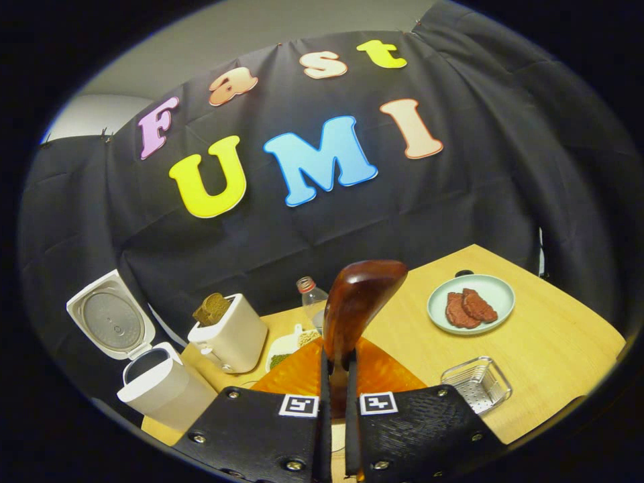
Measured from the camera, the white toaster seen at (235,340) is 43.9 cm away.
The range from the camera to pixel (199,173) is 72.5 cm.
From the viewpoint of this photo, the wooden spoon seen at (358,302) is 8.1 cm away.
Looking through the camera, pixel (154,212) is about 75.3 cm away.
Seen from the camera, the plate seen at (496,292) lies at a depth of 36.5 cm.
